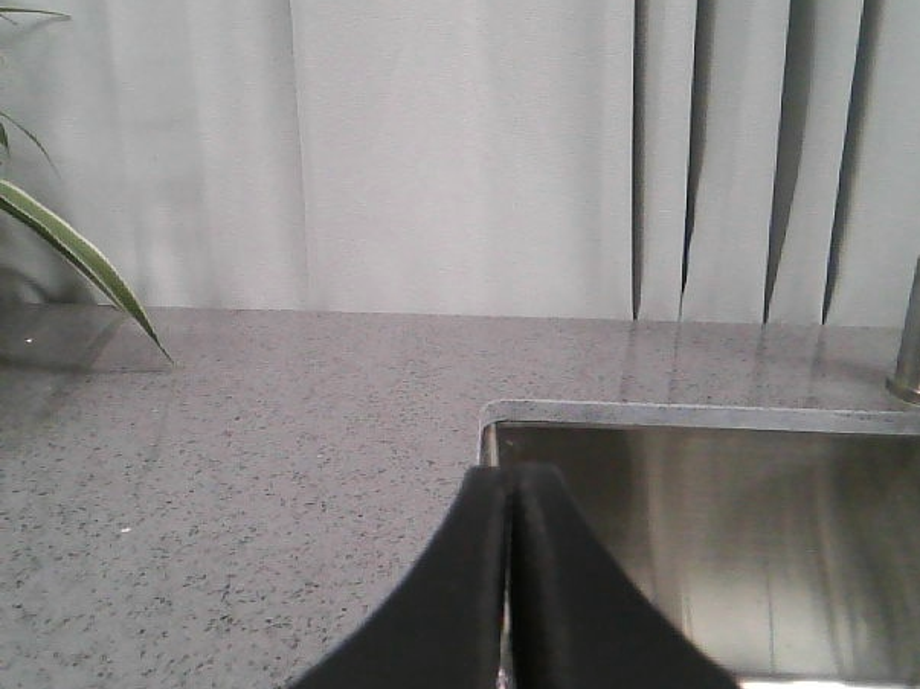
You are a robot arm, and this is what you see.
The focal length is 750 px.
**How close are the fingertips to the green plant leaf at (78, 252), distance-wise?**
Approximately 0.420 meters

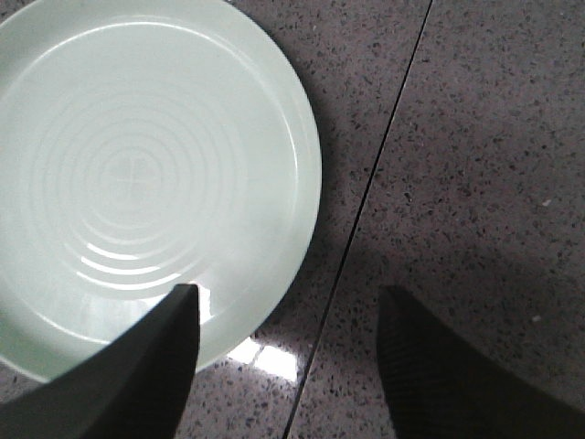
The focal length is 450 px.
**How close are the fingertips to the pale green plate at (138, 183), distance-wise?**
Approximately 0.139 meters

